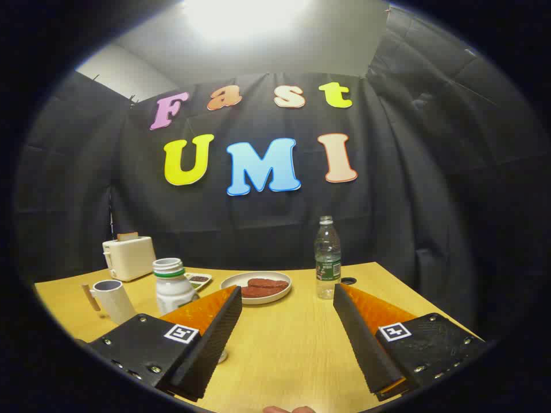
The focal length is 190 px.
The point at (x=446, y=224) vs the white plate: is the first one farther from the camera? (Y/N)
Y
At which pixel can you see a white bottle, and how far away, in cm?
(x=173, y=285), 16.5 centimetres
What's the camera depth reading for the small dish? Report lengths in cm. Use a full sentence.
The distance between the lens and the small dish is 53.9 centimetres.
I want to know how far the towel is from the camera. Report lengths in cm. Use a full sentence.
I don't see any towel in this image.
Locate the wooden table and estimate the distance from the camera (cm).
(x=285, y=350), 20.8 centimetres
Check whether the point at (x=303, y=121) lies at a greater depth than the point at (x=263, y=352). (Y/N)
Y
